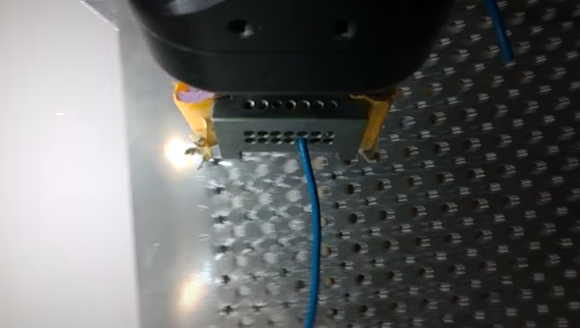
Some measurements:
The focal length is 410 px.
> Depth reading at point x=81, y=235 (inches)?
roughly 11.5 inches
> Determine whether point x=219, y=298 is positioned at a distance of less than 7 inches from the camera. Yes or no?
no
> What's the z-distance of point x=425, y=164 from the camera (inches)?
roughly 10.8 inches
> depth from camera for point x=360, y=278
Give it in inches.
roughly 10.8 inches
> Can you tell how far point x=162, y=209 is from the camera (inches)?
roughly 11.2 inches
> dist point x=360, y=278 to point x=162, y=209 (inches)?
roughly 5.6 inches
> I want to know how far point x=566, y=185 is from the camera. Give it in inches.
roughly 10.5 inches
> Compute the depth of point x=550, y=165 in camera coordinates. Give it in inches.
roughly 10.6 inches
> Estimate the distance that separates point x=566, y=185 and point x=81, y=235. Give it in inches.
roughly 13.0 inches
